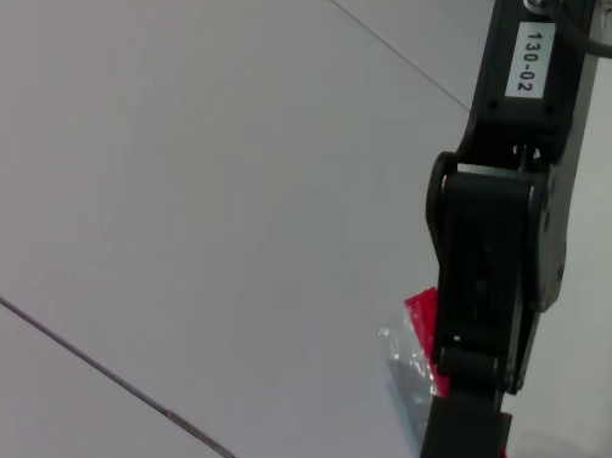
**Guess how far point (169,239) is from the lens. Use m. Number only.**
0.46

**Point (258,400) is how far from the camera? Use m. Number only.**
0.45

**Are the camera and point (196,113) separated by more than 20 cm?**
Yes

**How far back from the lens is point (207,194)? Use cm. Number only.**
48

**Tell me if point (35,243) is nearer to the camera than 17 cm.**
No

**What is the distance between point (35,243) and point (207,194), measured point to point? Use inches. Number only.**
4

